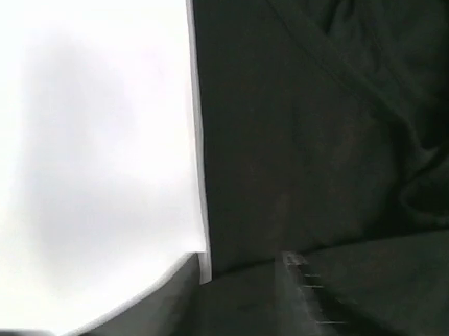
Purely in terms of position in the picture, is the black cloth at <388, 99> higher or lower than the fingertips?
higher
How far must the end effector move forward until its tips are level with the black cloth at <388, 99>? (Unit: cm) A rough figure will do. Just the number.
9
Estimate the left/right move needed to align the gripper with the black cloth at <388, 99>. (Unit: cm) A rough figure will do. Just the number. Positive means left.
-8
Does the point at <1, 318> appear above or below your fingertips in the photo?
below
